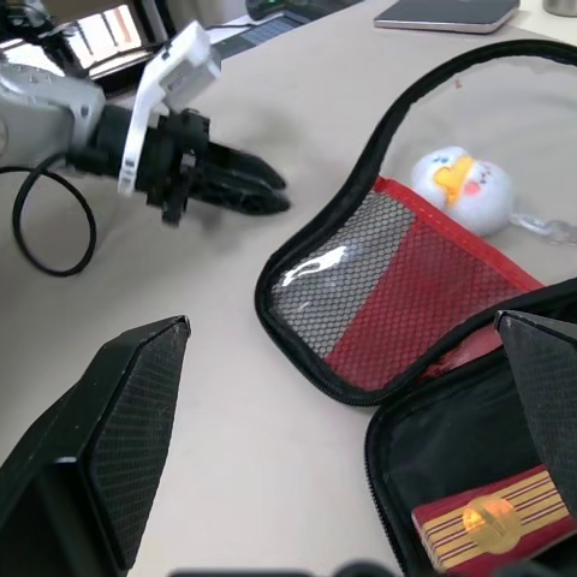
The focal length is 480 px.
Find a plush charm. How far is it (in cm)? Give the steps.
Pixel: (470, 189)
Opposite edges: (426, 156), (510, 218)
Span in pixels = √((510 − 426)² + (218 − 156)²) = 104 px
Actual span ≈ 6.3 cm
Depth = focal length × actual span / span in pixels = 480 × 6.3 / 104 = 29.1 cm
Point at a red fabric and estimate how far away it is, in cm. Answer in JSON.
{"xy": [446, 275], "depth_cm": 25.5}
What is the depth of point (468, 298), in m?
0.25
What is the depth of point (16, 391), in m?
0.29
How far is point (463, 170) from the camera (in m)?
0.28
